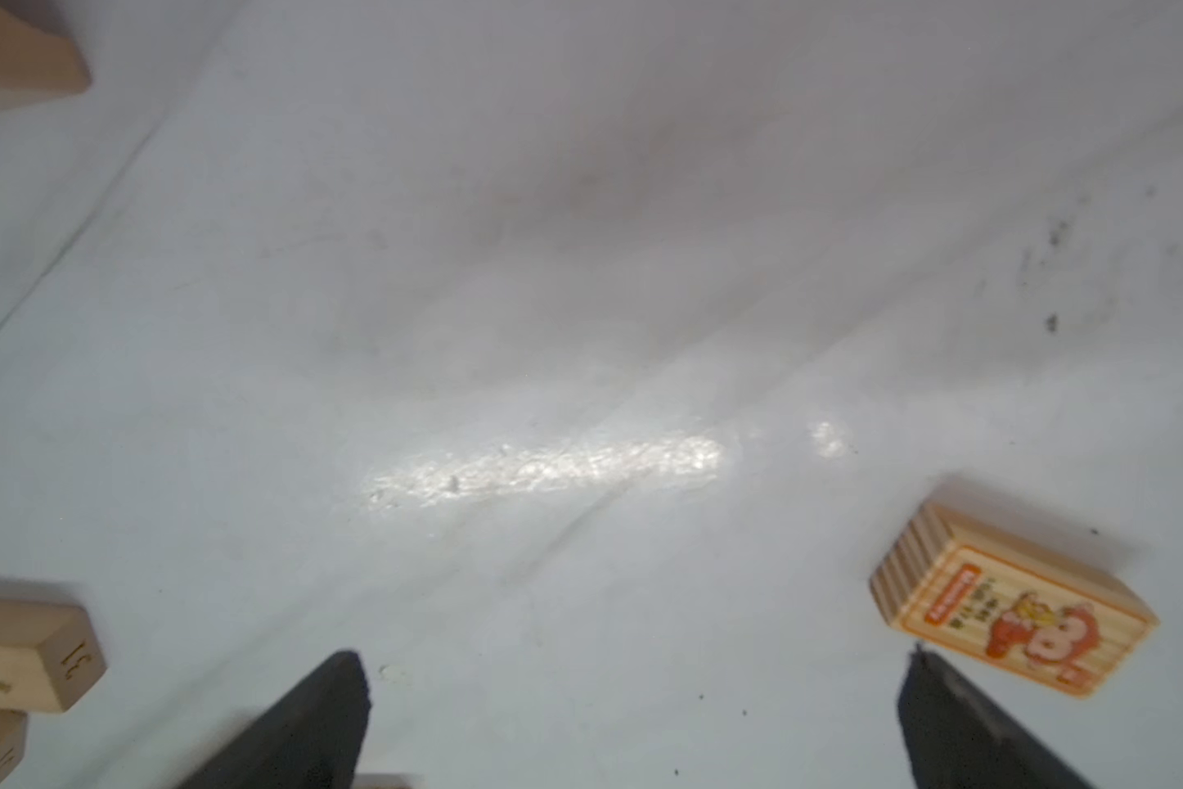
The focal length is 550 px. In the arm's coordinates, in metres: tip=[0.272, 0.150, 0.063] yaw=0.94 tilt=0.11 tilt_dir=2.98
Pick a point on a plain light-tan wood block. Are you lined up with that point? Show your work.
Plain light-tan wood block: at (13, 643)
Going straight down, the gripper lands at: (635, 498)
Gap right in the image ≈ -0.173 m
Gap up in the image ≈ -0.041 m
Image right, in the arm's axes = (cos(yaw), sin(yaw)) = (cos(0.94), sin(0.94)) = (0.590, 0.808)
Image up, in the arm's axes = (-sin(yaw), cos(yaw)) = (-0.808, 0.590)
Move = gap right × image right + gap up × image up = -0.173 × (0.590, 0.808) + (-0.041) × (-0.808, 0.590) = (-0.069, -0.164) m
Goal = tip + move = (0.272, 0.150) + (-0.069, -0.164) = (0.203, -0.014) m
Length of the move = √((-0.069)² + (-0.164)²) = 0.178 m
Lined up (within 0.02 m)? 0.178 ≥ 0.02, so no
